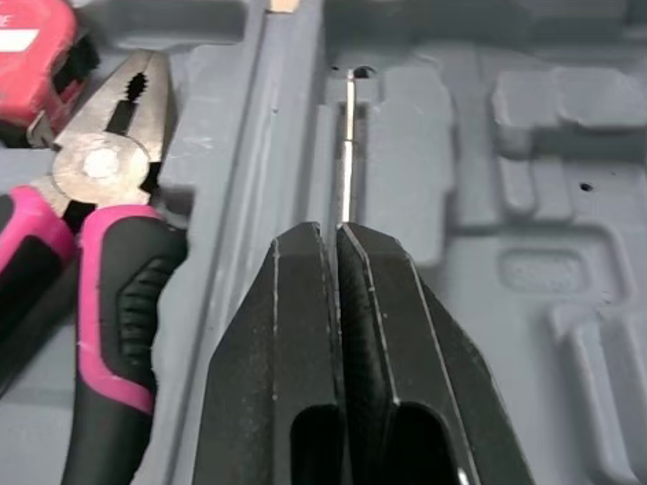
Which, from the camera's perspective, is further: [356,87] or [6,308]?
[356,87]

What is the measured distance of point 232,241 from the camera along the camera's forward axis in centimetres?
10.9

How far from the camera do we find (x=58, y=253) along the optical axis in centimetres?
11.2

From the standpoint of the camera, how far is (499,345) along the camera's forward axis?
110 mm

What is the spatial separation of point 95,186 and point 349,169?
5.7 centimetres

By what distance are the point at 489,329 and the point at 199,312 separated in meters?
0.059

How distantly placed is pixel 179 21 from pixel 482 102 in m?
0.093

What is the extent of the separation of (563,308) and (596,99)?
0.174 feet

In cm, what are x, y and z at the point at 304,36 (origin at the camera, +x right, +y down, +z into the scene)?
(-0.5, -5.4, 14.3)

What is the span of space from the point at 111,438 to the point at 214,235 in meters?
0.042

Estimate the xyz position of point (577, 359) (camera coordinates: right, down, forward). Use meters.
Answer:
(0.046, 0.021, 0.096)

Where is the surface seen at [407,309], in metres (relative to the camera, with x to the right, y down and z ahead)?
(0.011, 0.009, 0.072)

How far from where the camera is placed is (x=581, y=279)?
0.389ft

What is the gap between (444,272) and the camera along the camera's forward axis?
0.116 meters

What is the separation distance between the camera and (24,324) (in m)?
0.111

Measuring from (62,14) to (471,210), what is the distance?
12.3 centimetres

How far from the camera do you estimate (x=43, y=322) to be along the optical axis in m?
0.113

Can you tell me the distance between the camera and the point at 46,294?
11.3cm

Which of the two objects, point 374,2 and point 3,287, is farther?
point 374,2

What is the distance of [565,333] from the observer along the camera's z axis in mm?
107
